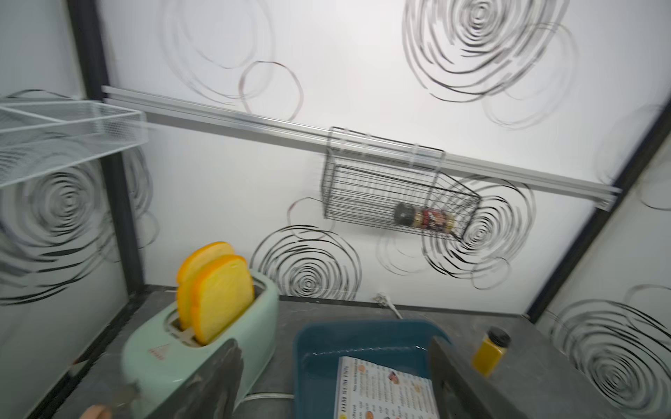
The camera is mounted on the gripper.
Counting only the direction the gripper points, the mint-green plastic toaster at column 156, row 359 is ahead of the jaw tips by 4.6 in.
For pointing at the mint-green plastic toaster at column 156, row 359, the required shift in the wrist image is down.
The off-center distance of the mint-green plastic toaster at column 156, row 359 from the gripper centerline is 8.6 in left.
